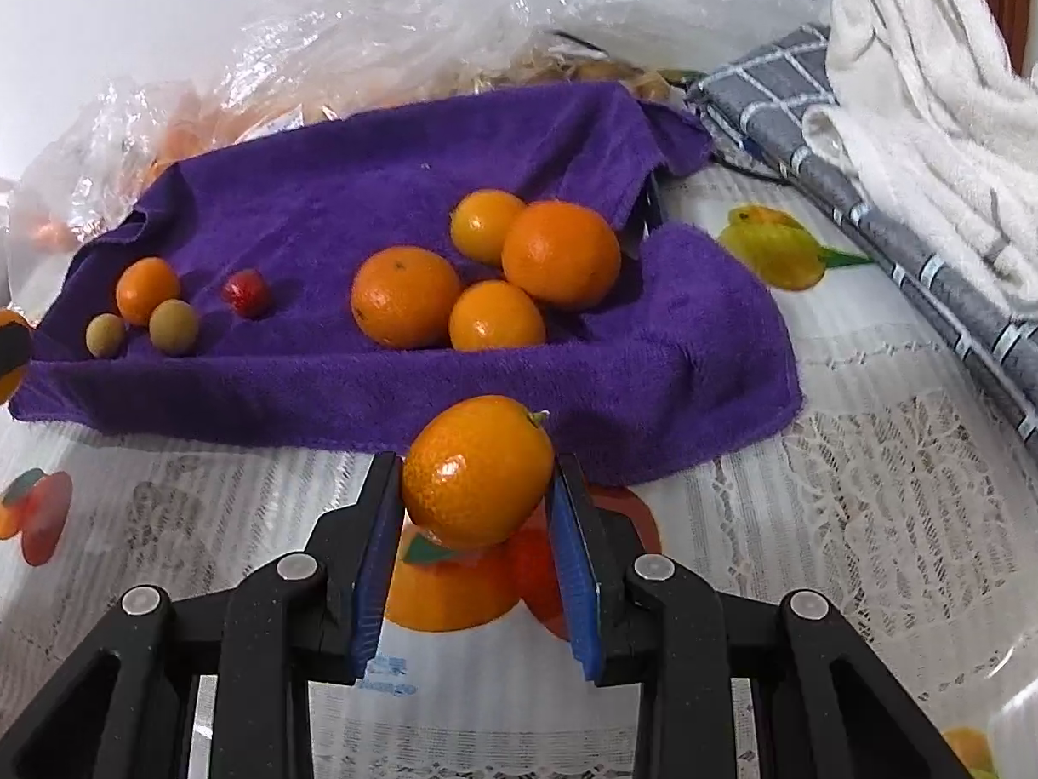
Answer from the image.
**Question:** Someone sharing the camera's viewpoint is told to glance toward the purple towel at (679, 372). With 12 o'clock straight ahead, should they glance nearer 9 o'clock or 3 o'clock?
A. 3 o'clock
B. 9 o'clock
**Answer:** A

**Question:** Which side of the image has the purple towel at (679, 372) in it, left or right?
A. left
B. right
**Answer:** B

